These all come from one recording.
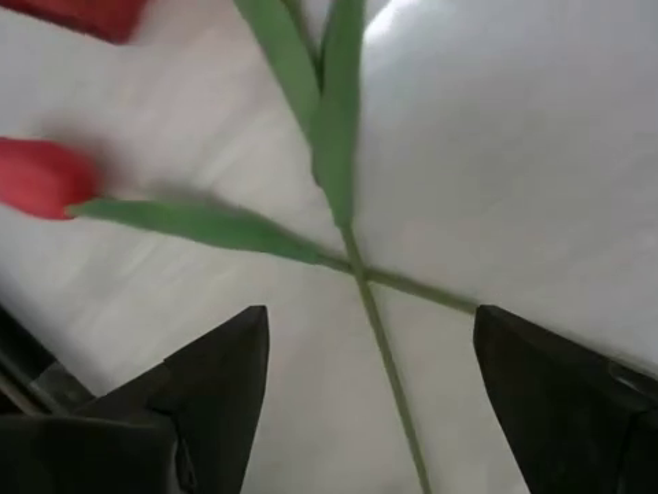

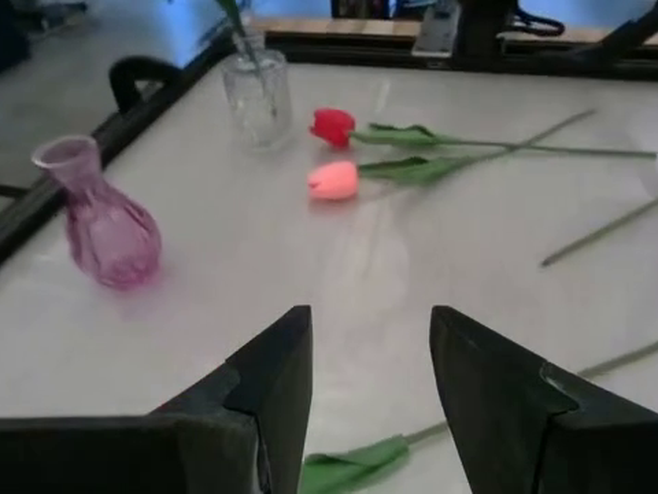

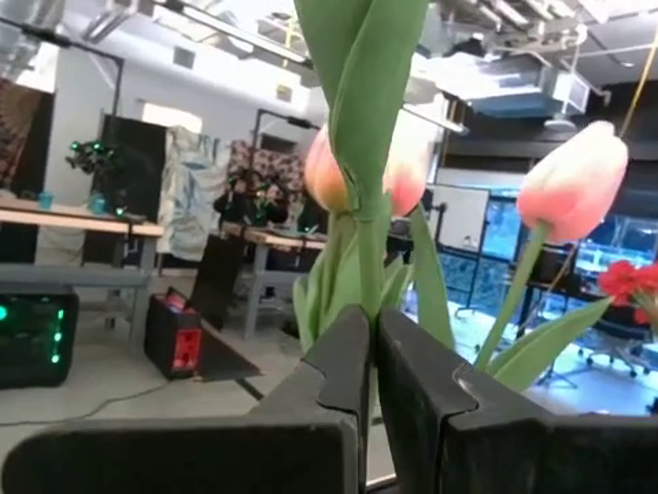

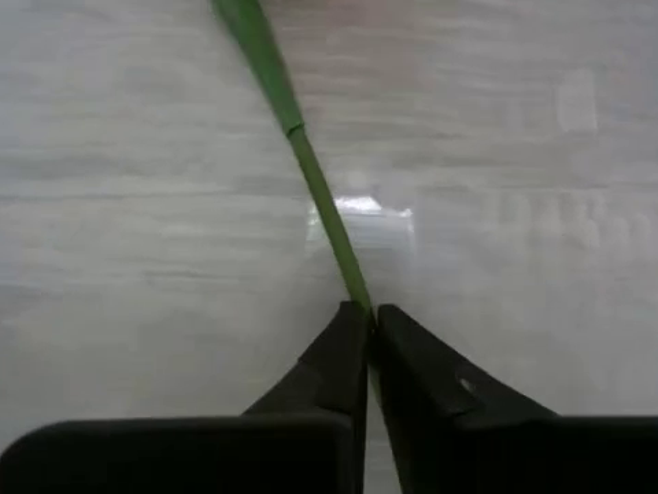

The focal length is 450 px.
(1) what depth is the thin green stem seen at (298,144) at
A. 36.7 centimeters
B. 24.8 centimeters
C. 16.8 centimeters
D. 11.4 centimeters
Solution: D.
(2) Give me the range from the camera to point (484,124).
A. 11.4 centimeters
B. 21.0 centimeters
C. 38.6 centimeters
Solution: A.
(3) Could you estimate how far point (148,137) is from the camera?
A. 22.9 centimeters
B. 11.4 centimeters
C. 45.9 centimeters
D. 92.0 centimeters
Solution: B.
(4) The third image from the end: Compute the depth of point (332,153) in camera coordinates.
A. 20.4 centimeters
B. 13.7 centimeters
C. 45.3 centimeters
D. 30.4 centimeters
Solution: C.
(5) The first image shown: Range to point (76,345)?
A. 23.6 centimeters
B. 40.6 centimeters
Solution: A.
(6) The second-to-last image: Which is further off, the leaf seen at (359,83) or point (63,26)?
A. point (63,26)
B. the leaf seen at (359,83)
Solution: A.
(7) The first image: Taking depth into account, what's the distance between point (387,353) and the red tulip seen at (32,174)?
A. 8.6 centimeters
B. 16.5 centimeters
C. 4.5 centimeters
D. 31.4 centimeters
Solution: B.
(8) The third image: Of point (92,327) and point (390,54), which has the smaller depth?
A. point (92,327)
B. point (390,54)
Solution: B.
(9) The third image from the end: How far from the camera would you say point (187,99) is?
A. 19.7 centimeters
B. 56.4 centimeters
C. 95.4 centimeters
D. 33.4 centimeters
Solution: B.
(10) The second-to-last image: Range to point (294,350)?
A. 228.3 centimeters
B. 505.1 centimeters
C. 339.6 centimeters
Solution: C.
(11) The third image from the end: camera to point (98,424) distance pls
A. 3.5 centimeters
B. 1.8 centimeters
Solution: A.
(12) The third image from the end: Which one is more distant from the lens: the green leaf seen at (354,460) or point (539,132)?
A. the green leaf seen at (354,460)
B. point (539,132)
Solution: B.
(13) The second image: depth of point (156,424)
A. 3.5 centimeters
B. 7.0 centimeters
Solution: A.
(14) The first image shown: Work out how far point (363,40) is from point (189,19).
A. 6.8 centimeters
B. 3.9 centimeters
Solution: A.
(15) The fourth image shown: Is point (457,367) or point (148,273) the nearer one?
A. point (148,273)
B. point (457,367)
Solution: B.
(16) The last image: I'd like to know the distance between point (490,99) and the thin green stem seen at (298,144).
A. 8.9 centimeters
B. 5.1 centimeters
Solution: B.
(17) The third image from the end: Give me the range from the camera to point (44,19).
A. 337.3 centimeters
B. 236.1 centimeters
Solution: A.
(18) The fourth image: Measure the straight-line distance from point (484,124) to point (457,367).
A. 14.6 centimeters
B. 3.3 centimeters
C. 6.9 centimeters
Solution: C.
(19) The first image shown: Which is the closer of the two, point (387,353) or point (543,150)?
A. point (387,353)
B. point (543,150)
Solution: B.
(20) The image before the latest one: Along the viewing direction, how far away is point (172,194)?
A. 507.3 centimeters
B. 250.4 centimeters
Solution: A.
